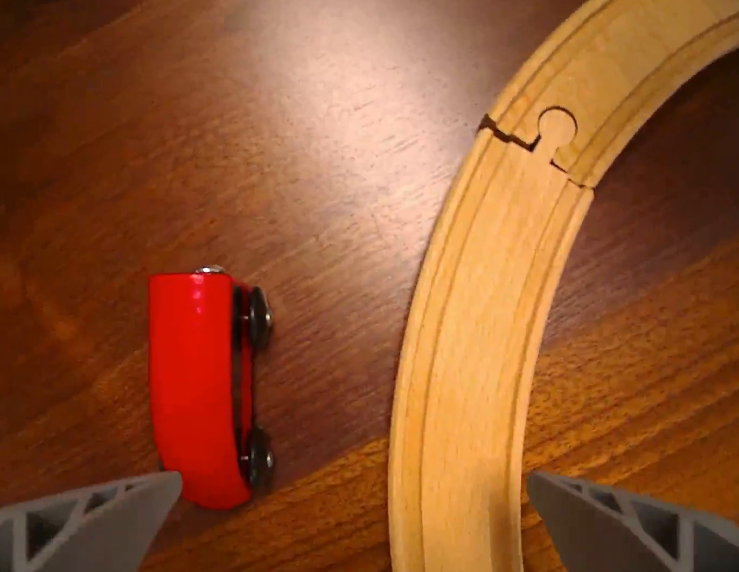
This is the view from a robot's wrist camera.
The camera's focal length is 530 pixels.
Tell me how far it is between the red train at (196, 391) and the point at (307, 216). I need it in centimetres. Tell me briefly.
About 6.8 centimeters.

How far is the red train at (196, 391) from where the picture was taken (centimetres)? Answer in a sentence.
I'd estimate 12.7 centimeters.

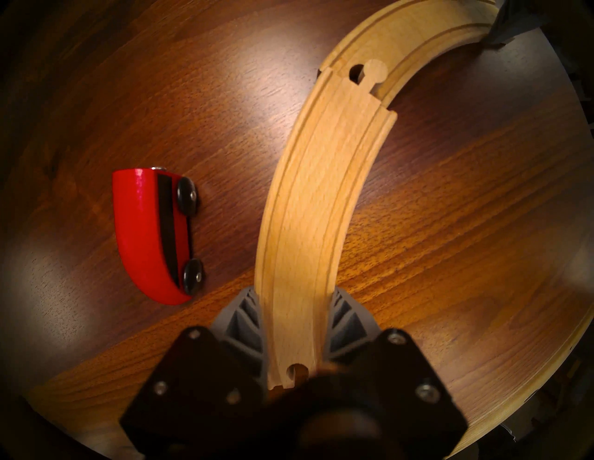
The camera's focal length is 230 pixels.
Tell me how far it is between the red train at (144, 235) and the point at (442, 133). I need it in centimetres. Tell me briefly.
About 16.3 centimeters.

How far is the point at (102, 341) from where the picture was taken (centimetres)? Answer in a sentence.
I'd estimate 13.1 centimeters.

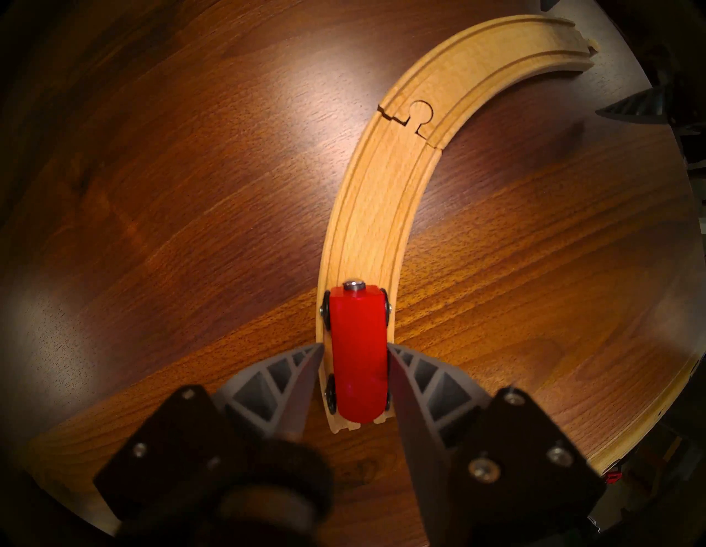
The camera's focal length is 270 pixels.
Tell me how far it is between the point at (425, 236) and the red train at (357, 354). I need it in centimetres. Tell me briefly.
About 7.3 centimeters.

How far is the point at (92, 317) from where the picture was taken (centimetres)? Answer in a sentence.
I'd estimate 14.2 centimeters.

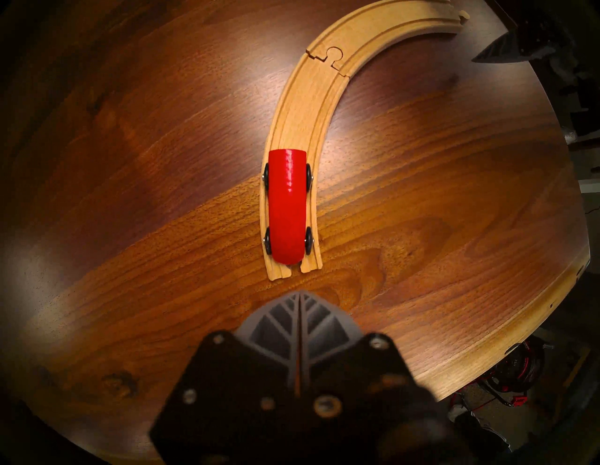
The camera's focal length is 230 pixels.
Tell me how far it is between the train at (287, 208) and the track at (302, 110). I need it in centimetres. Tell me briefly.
About 7.5 centimeters.

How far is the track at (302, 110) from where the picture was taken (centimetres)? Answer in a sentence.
I'd estimate 15.7 centimeters.

